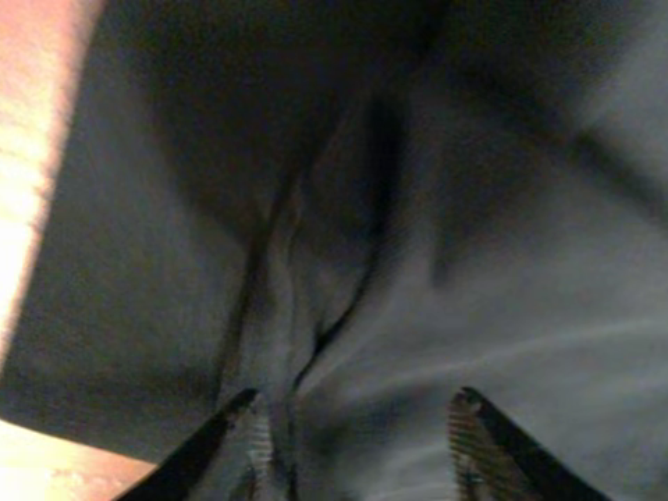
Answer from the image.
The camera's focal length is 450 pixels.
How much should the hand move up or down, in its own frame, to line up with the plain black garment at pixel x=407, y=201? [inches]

Up: 1.2 in.

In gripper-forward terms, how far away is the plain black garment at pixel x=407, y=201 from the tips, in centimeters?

4.8 cm.

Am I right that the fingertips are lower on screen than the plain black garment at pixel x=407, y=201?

Yes.

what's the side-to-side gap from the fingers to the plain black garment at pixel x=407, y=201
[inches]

Right: 0.5 in.

